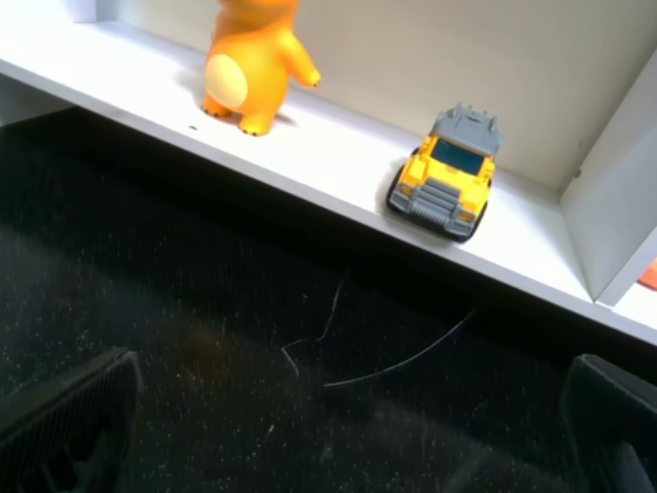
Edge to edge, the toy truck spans five centimetres.
